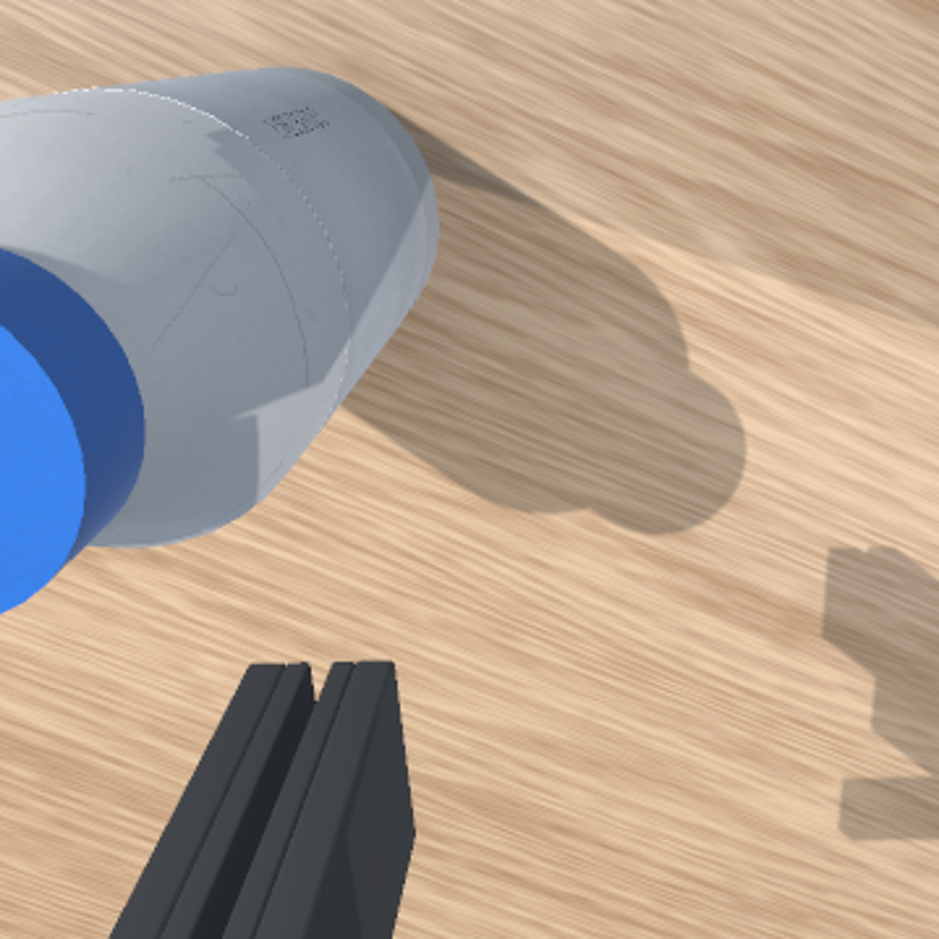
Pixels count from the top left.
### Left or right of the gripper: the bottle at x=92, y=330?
left

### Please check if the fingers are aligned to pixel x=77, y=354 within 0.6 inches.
No.

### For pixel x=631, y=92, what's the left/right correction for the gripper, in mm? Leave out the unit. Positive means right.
26

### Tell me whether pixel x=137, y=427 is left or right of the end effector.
left

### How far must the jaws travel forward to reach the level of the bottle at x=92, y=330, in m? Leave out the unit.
0.016

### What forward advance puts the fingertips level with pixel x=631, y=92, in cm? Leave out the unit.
13.3

